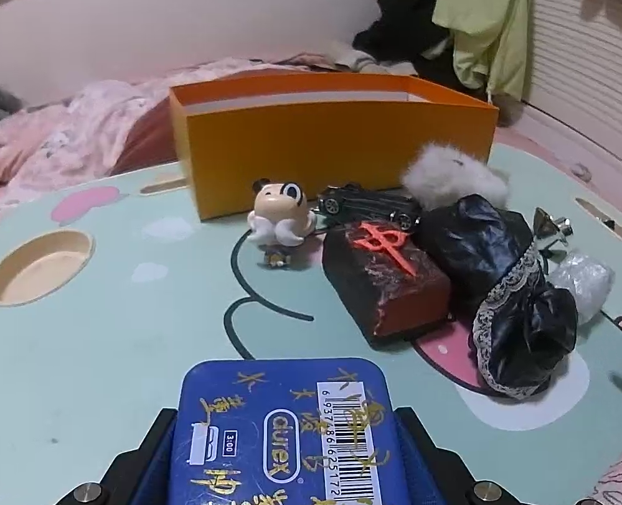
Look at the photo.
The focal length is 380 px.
### Between the white fluffy ball @ (452, 177) and the orange box @ (331, 143), which is nearer the lens?
[A] the white fluffy ball [B] the orange box
[A]

### Is the mint table @ (38, 379) nearer to the camera than the small figurine @ (281, 211), or the other way round?
[A] the mint table [B] the small figurine
[A]

### What's the camera's distance to the dark red block @ (384, 280)?
[A] 3.0cm [B] 5.1cm [C] 14.2cm [D] 8.5cm
[C]

### What's the camera's distance to the toy car @ (368, 199)?
[A] 6.1cm [B] 11.2cm [C] 20.6cm
[C]

### What distance separates the blue tin @ (291, 454) from the camera?
[A] 12.9cm [B] 8.8cm
[B]

### which of the spot at (508, 453) and the spot at (157, 467) does the camera see from farther away
[A] the spot at (508, 453) [B] the spot at (157, 467)
[A]

### Work out how far the toy car @ (368, 199) is from the dark red block @ (384, 280).
[A] 4.4cm [B] 7.5cm [C] 12.8cm
[B]

